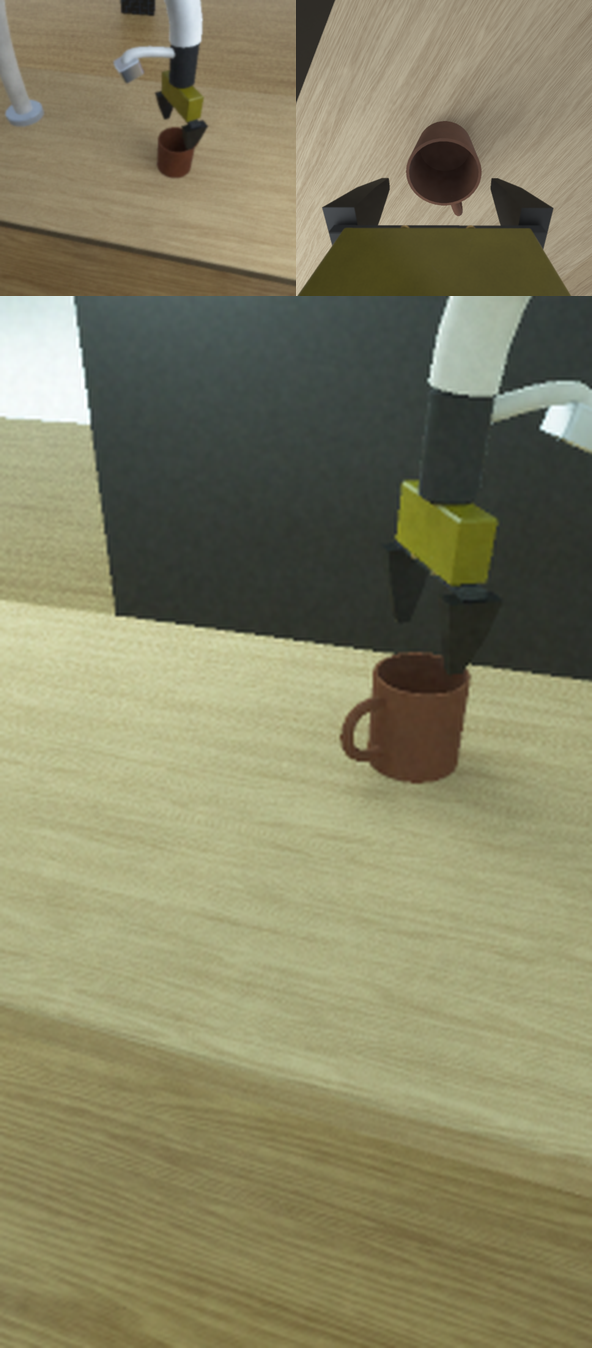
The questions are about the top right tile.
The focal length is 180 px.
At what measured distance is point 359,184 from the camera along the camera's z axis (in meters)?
0.27

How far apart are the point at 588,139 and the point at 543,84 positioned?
0.10 m

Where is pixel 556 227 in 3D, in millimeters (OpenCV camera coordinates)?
(184, 130, 293)

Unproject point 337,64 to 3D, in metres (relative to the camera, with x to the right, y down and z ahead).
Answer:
(-0.128, -0.100, 0.215)

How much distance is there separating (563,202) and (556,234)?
0.06 metres

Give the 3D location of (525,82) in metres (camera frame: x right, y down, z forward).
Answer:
(0.099, -0.079, 0.218)

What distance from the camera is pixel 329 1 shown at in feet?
1.89

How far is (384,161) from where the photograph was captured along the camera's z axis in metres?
0.26

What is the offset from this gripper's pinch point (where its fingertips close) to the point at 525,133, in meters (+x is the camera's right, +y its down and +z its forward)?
(0.112, -0.051, 0.084)

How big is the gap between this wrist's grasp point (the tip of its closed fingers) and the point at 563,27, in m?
0.22

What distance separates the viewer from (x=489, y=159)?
254 millimetres

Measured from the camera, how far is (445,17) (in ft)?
0.64

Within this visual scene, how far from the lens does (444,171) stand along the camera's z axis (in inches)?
9.97

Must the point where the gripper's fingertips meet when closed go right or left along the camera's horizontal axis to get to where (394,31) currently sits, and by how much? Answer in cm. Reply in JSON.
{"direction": "left", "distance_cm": 5.2}

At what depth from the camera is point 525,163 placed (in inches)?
10.04

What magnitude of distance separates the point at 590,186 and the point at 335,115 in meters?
0.37

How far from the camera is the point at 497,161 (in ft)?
0.83

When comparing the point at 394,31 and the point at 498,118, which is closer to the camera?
the point at 394,31

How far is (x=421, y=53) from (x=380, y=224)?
265mm

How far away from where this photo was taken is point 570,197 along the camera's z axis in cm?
27.2

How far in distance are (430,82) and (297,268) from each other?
0.42 meters

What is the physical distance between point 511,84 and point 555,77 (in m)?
0.05

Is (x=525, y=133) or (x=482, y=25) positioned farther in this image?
(x=525, y=133)
